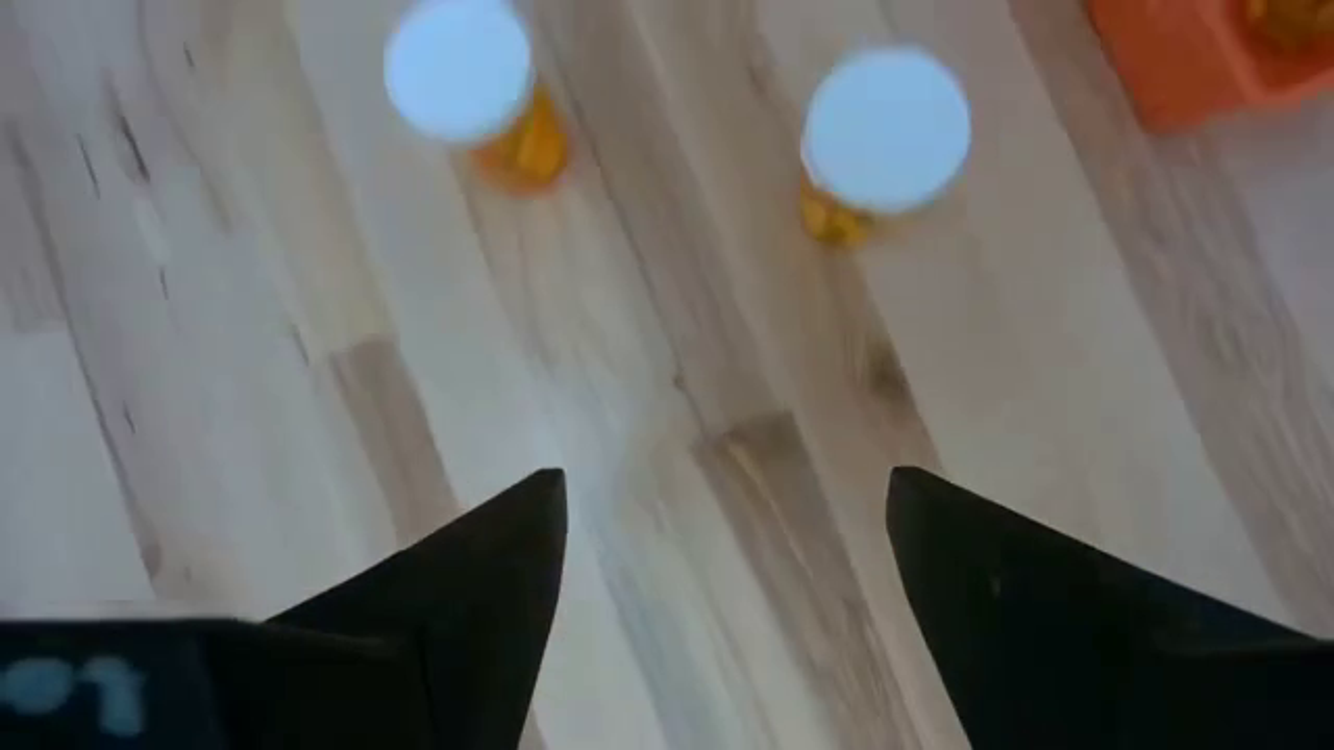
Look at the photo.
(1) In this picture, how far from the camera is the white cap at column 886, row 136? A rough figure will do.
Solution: 19 cm.
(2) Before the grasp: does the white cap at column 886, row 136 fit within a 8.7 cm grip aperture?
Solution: Yes.
